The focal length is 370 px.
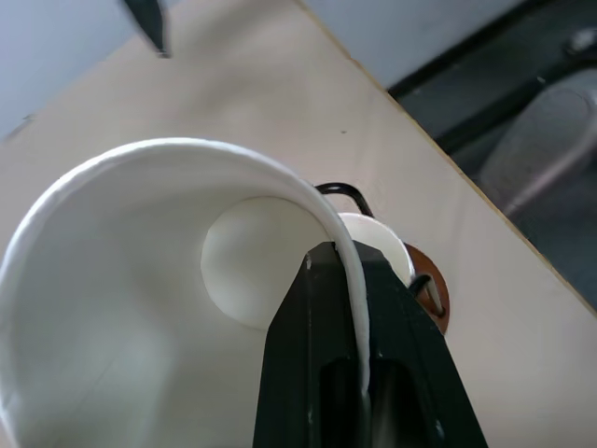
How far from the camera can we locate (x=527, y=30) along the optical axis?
0.891 m

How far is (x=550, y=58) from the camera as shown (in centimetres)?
87.1

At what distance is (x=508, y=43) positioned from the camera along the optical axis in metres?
0.892

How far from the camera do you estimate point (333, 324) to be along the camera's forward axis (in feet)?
0.203

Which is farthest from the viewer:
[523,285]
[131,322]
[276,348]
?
[523,285]

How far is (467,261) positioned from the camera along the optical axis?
0.267 m

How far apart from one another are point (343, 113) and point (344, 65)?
2.19 inches

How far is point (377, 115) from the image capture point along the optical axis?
33.5 centimetres

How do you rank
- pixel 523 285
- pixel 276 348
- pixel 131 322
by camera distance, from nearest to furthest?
pixel 276 348, pixel 131 322, pixel 523 285

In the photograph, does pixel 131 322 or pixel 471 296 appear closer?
pixel 131 322

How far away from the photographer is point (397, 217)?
0.972ft

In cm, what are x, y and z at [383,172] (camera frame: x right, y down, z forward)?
(7.3, -4.6, 31.4)

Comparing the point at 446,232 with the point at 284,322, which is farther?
the point at 446,232

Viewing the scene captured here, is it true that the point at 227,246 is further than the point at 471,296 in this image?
No

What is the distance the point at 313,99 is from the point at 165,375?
0.314m

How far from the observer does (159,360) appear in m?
0.108

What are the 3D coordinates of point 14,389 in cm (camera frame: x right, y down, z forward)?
(-5.1, 2.9, 6.5)

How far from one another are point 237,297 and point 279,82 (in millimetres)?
309

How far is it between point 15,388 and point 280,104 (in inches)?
13.78

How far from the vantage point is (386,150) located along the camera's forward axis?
1.050 feet

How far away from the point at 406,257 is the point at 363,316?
168 mm

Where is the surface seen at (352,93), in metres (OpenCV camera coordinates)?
(0.051, -0.126, 0.352)

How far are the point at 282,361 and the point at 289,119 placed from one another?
33.4 cm
